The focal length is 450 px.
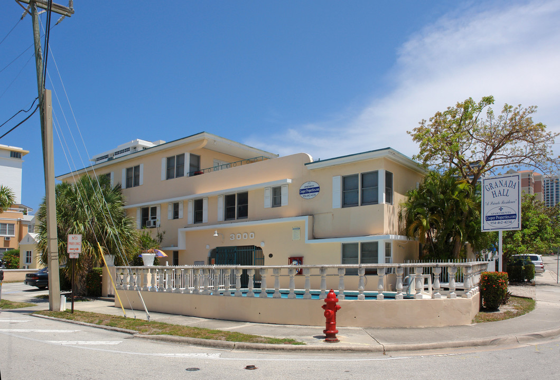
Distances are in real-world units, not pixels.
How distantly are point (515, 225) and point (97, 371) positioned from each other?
42.5 ft

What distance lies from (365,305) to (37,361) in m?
7.18

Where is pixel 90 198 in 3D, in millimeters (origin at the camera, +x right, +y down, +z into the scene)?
(-9073, 416, 21453)

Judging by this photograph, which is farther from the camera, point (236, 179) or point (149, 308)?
point (236, 179)

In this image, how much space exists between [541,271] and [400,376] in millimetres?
36005

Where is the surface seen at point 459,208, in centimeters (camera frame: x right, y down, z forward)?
(751, 78, 1875)

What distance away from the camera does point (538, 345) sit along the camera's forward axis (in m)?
9.34

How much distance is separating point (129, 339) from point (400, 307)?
665 centimetres

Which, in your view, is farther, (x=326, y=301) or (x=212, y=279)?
(x=212, y=279)

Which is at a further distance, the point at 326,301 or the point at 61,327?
the point at 61,327

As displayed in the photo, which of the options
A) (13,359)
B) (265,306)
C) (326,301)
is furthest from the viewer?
(265,306)

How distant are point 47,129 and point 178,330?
9792 mm

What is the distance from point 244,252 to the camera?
22219 mm

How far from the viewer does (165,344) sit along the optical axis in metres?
10.3

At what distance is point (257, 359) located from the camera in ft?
27.9

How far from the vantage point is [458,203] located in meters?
18.7

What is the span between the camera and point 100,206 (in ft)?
67.7

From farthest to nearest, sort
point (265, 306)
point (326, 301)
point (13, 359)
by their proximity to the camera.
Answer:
point (265, 306) → point (326, 301) → point (13, 359)

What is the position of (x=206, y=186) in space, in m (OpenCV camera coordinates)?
(-4.00, -0.22, 24.38)

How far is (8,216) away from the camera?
168 feet

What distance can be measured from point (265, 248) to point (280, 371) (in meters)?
13.7

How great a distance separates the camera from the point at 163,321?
43.0 ft

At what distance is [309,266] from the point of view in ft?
39.0
